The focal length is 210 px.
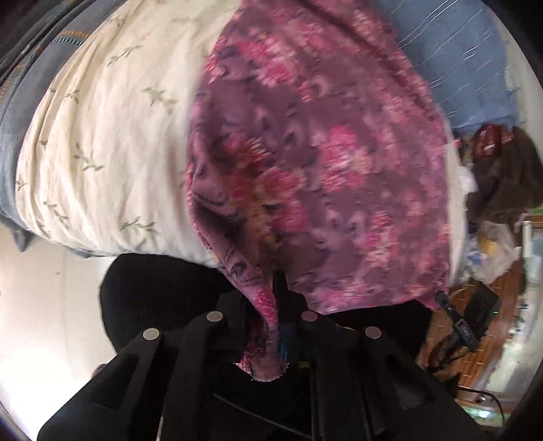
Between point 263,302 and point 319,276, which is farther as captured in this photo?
point 319,276

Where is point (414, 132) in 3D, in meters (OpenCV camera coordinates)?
(0.122, -0.073, 0.125)

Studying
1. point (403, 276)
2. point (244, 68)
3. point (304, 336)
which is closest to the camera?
point (304, 336)

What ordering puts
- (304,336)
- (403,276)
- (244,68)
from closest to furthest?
(304,336) < (244,68) < (403,276)

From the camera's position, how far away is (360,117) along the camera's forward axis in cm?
12.2

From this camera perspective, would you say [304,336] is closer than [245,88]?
Yes

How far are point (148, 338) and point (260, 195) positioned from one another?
0.089 meters

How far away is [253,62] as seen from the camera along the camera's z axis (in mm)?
102

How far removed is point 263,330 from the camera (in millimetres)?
85

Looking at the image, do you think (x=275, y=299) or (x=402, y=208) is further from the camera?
(x=402, y=208)

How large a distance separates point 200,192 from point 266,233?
0.141 ft

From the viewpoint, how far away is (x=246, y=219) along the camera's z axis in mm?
110

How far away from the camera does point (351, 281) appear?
5.28 inches

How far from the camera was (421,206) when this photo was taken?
5.26 inches

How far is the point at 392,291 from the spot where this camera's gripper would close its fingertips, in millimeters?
117

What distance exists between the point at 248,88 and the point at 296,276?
0.387ft

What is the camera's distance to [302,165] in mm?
118

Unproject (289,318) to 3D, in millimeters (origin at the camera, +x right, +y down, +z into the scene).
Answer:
(10, 36, 73)

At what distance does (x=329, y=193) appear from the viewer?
12.3 centimetres

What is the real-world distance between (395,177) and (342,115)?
6.2cm

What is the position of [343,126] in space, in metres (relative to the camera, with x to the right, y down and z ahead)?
(0.053, -0.065, 0.122)

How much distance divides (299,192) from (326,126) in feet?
0.160

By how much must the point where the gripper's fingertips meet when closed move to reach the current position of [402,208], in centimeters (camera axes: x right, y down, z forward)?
(10.5, -4.6, 0.2)

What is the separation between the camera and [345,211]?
0.411ft

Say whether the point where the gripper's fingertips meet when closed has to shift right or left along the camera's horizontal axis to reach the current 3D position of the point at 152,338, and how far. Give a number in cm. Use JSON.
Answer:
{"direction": "left", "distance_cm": 3.8}

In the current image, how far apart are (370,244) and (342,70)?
128 millimetres
